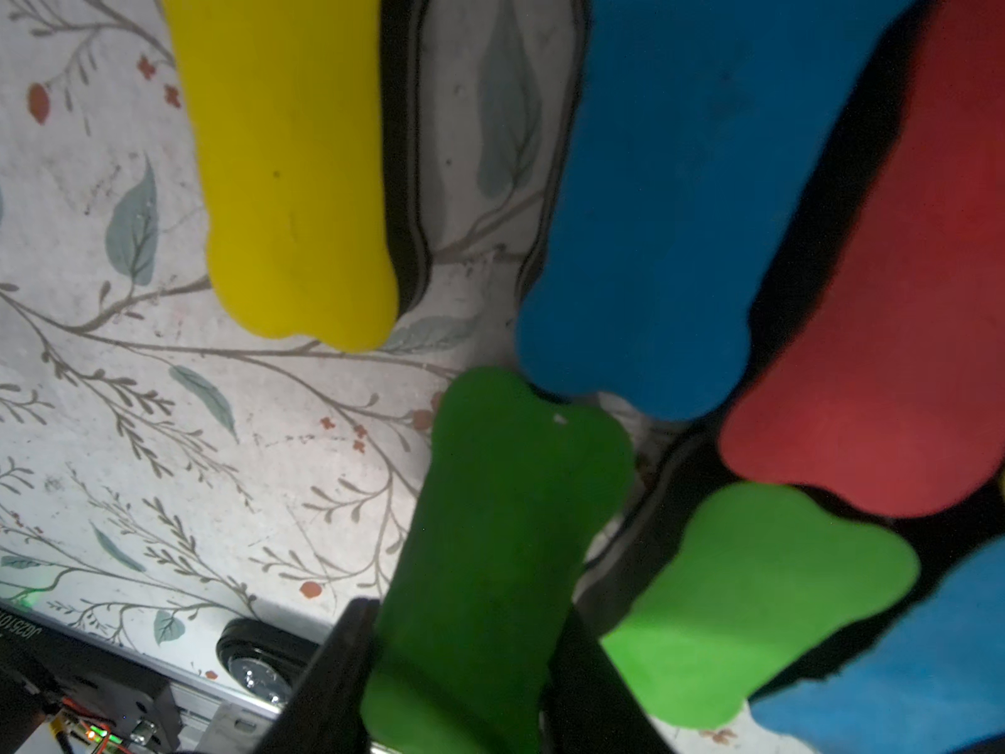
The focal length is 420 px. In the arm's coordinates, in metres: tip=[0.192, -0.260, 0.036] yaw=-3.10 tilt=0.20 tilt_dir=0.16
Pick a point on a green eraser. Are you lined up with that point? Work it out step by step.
Green eraser: pixel (531, 475)
Going straight down, the gripper lands at: (472, 520)
Gap right in the image ~ 0.014 m
Gap up in the image ~ 0.037 m
Image right, in the arm's axes = (cos(yaw), sin(yaw)) = (cos(-3.10), sin(-3.10)) = (-0.999, -0.042)
Image up, in the arm's axes = (-sin(yaw), cos(yaw)) = (0.042, -0.999)
Move = gap right * image right + gap up * image up = 0.014 * (-0.999, -0.042) + 0.037 * (0.042, -0.999) = (-0.012, -0.038) m
Target = tip + move = (0.192, -0.260) + (-0.012, -0.038) = (0.180, -0.298) m
Distance to move = sqrt((-0.012)**2 + (-0.038)**2) = 0.040 m
Lined up (within 0.02 m)? 0.040 >= 0.02, so no
